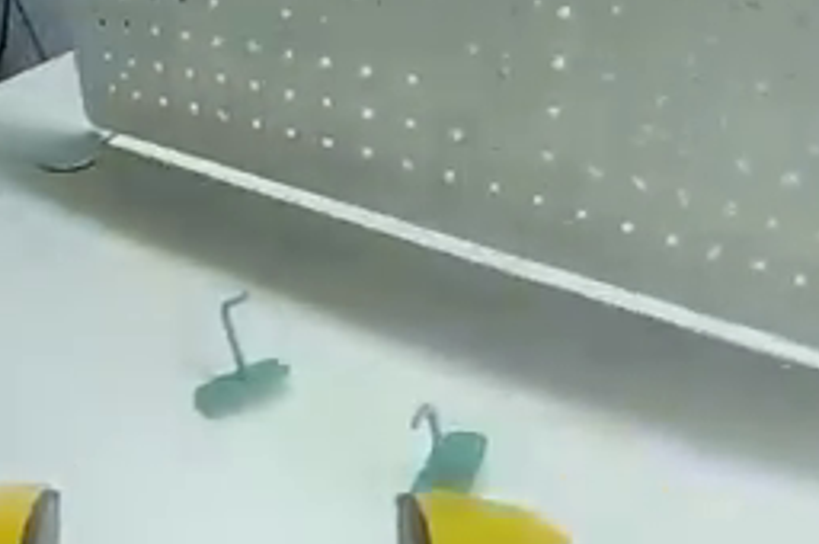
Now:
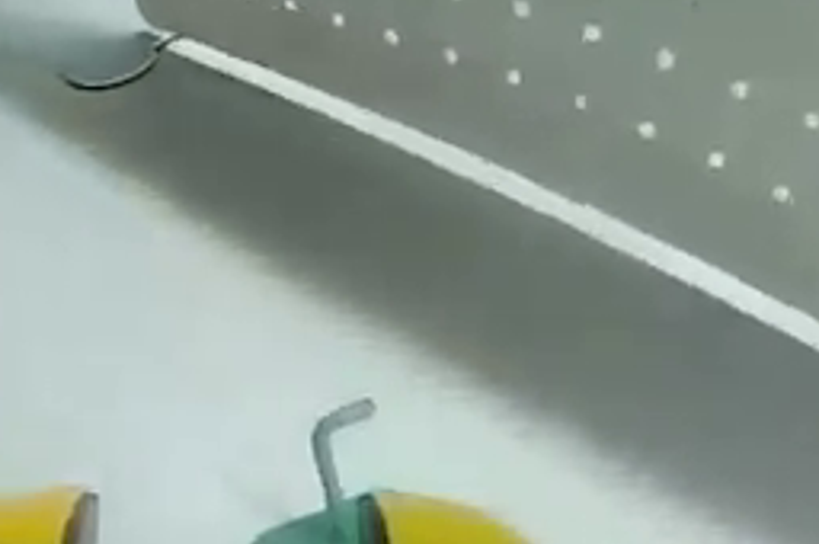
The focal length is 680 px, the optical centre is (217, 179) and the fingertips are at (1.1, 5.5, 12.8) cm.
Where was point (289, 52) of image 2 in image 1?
[205, 142]
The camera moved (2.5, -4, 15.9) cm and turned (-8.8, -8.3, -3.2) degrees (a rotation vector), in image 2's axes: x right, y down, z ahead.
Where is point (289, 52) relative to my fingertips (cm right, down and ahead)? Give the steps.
In image 1: (205, 142)
Lens distortion: too large to triangulate
Depth by eye ≈ 29.7 cm
Right of the camera = (x - centre x) · depth / focal length = (289 - 217) · 29.7 / 680 = 3.1 cm
Down from the camera = (y - centre y) · depth / focal length = (52 - 179) · 29.7 / 680 = -5.5 cm
Offset = (right, down, depth) - fingertips = (3.1, -5.5, 29.7) - (1.1, 5.5, 12.8) = (2.0, -11.0, 16.9) cm
Between the fingers? no
